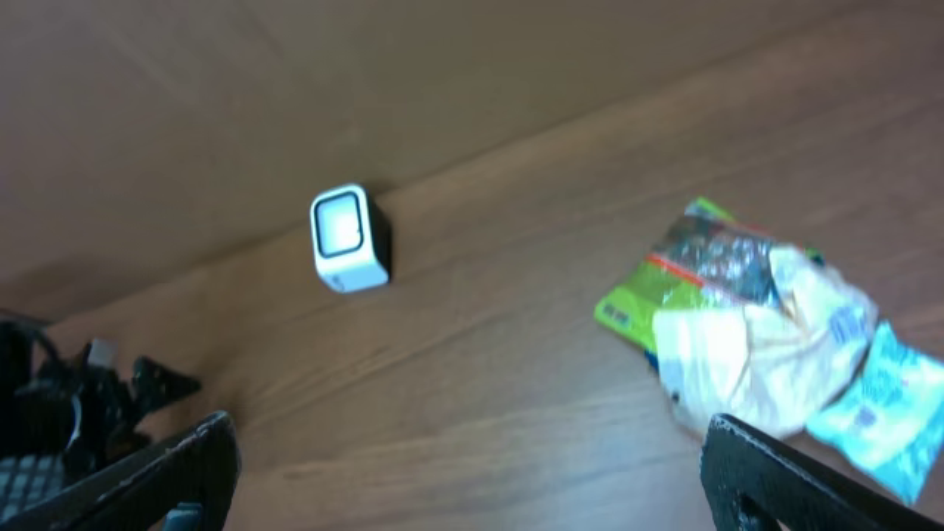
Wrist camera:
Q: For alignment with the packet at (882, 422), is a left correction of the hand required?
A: No.
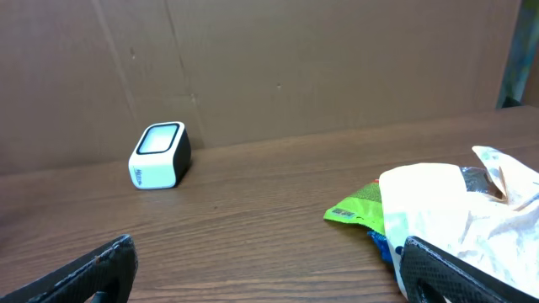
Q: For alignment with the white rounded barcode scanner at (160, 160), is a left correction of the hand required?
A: Yes.
